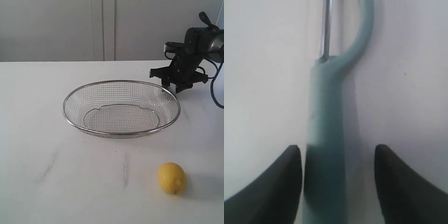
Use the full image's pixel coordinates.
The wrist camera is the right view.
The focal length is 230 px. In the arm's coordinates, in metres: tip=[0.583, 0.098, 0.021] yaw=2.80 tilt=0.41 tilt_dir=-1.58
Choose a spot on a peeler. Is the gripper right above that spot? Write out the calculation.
Peeler: at (326, 116)
Going straight down, the gripper lands at: (334, 163)
Gap right in the picture ≈ -0.004 m
Gap up in the picture ≈ 0.024 m
Picture right, in the arm's axes = (cos(yaw), sin(yaw)) = (cos(2.80), sin(2.80)) = (-0.942, 0.335)
Picture up, in the arm's axes = (-sin(yaw), cos(yaw)) = (-0.335, -0.942)
Move = gap right · picture right + gap up · picture up = -0.004 · (-0.942, 0.335) + 0.024 · (-0.335, -0.942) = (-0.004, -0.024) m
Goal = tip + move = (0.583, 0.098) + (-0.004, -0.024) = (0.579, 0.074) m
Distance to move = √((-0.004)² + (-0.024)²) = 0.024 m
Lined up (within 0.02 m)? 0.024 ≥ 0.02, so no
